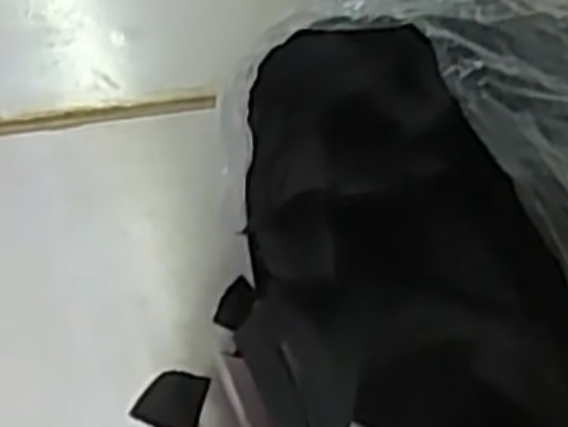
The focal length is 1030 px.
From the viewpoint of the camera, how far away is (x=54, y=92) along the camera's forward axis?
0.514 m

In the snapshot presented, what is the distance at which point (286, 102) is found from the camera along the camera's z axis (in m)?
0.422

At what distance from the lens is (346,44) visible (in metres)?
0.413

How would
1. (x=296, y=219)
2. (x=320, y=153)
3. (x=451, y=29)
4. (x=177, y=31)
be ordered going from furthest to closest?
(x=177, y=31), (x=320, y=153), (x=296, y=219), (x=451, y=29)

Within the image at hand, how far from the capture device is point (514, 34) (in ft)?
1.033

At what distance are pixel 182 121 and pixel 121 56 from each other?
6.2cm

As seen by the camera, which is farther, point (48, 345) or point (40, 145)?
point (40, 145)

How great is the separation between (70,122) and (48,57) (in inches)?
2.11

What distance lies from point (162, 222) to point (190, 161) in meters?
0.036

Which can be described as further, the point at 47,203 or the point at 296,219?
the point at 47,203

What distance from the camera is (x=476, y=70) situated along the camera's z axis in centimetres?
30.1

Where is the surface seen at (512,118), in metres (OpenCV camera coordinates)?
(0.067, -0.028, 0.309)

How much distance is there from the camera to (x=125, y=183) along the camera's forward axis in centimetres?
47.0

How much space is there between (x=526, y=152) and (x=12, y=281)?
0.223m

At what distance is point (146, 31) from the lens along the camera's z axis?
1.794 ft

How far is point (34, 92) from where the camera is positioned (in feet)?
1.683

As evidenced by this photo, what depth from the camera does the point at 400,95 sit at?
1.373 ft

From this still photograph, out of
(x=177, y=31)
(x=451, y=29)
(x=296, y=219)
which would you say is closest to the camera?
(x=451, y=29)

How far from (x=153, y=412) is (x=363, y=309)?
90mm

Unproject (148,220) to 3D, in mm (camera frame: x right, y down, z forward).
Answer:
(-61, 3, 458)

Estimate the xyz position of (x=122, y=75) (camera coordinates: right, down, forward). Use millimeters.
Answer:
(-83, -71, 525)

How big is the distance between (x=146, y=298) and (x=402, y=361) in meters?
0.112

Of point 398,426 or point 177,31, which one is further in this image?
point 177,31
